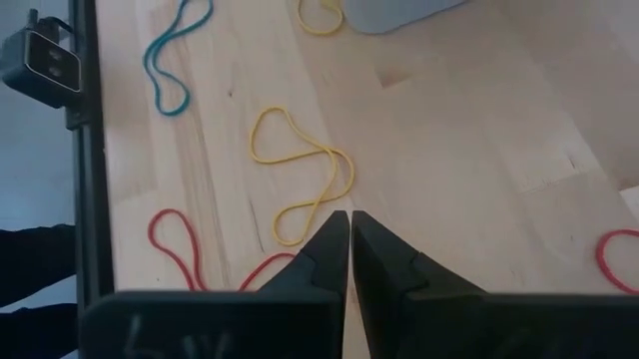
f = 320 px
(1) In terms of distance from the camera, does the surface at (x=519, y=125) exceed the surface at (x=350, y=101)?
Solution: No
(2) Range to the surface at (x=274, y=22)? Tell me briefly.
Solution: Roughly 26.8 cm.
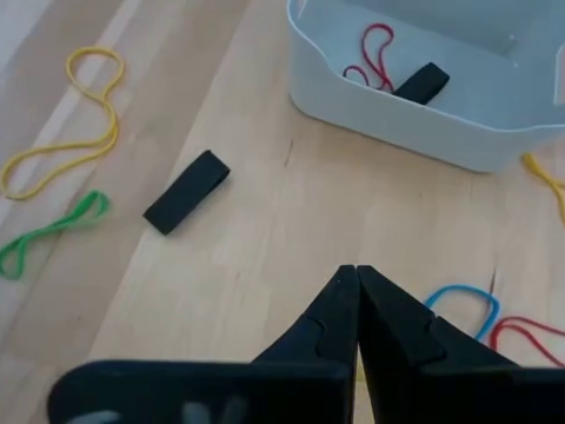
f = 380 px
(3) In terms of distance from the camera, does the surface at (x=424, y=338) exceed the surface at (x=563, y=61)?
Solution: No
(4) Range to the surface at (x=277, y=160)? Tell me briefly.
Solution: Roughly 27.5 cm.
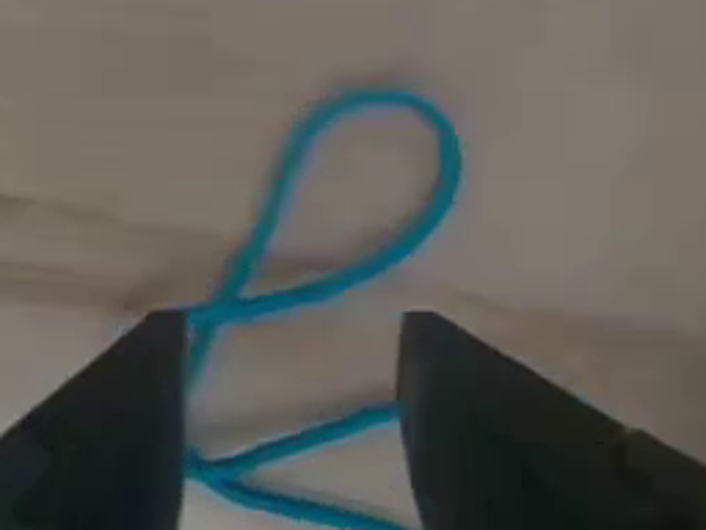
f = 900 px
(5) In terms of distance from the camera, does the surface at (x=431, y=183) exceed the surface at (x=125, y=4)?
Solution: Yes
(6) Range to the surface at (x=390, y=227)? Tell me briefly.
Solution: Roughly 14.0 cm.
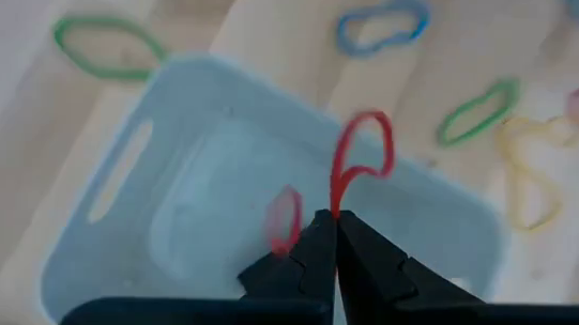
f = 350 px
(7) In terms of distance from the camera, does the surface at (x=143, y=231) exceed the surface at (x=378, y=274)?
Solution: Yes
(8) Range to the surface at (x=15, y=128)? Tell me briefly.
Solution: Roughly 22.0 cm.
